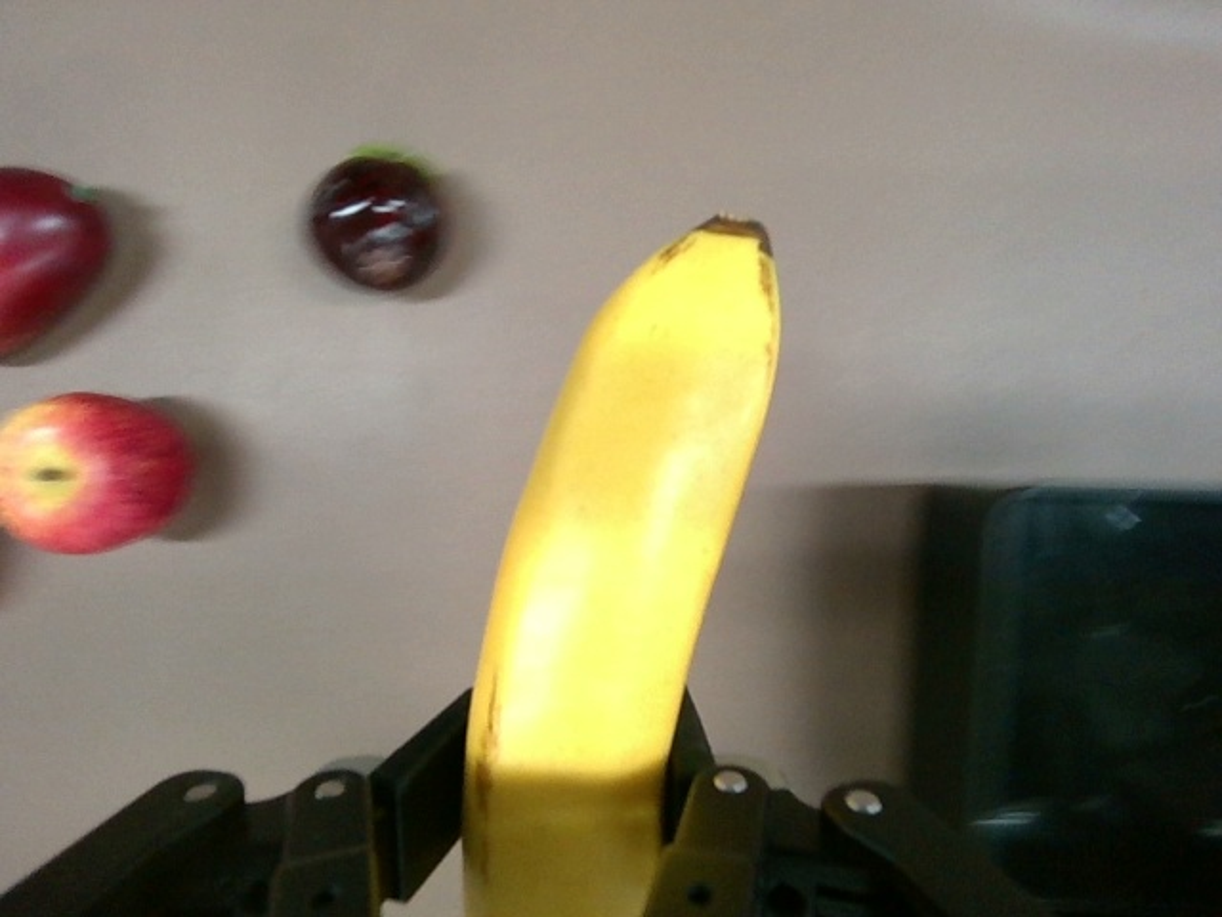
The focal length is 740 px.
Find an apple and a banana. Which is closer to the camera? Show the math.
Apple: at (96, 467), depth ~ 31.2 cm
Banana: at (642, 463), depth ~ 12.3 cm
Depths: 12.3 < 31.2
Closer to the camera: banana
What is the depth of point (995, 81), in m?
0.353
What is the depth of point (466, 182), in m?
0.361
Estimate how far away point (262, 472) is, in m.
0.374
